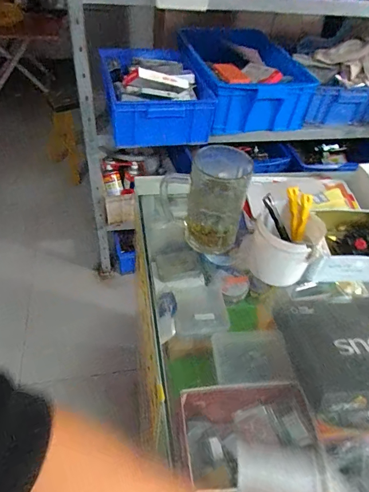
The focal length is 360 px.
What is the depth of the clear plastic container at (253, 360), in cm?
65.2
